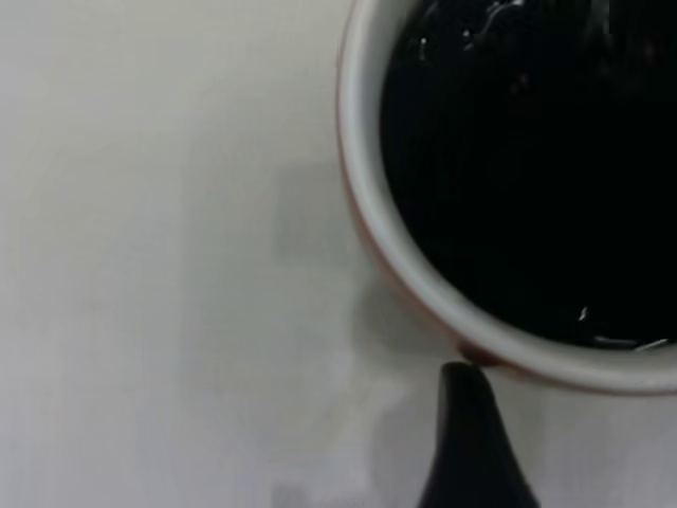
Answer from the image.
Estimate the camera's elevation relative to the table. 197 mm
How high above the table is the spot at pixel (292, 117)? 0 mm
